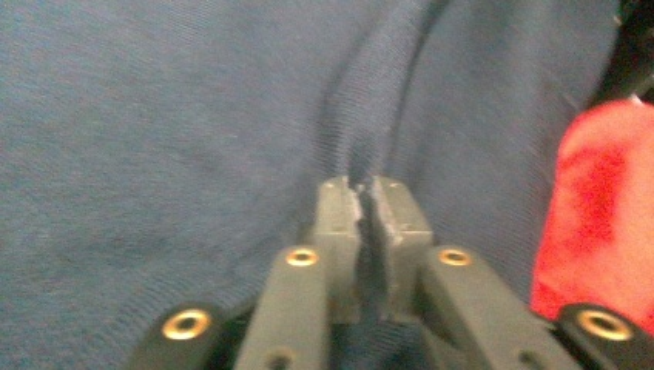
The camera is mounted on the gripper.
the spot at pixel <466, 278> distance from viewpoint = 2.5 in
